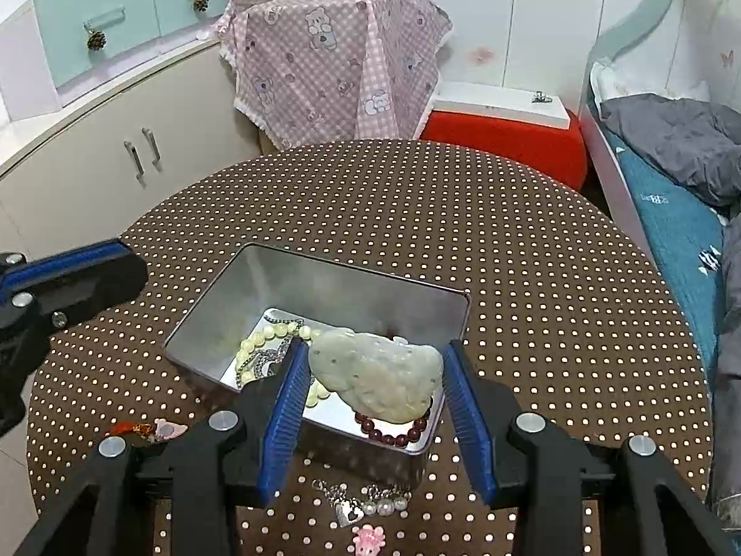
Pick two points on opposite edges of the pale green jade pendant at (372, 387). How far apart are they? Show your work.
Physical span ≈ 2.7 cm
Edges: (368, 418), (381, 335)
Span in pixels = sqrt((381 - 368)^2 + (418 - 335)^2) = 84 px
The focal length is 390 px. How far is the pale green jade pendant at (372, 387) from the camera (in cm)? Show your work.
Distance = focal length * physical span / span in pixels = 390 * 2.7 / 84 = 12.5 cm
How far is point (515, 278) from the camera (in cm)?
29.6
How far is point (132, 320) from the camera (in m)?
0.272
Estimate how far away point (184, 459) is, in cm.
6.3
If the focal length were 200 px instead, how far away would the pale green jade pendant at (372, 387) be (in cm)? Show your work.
Distance = focal length * physical span / span in pixels = 200 * 2.7 / 84 = 6.4 cm
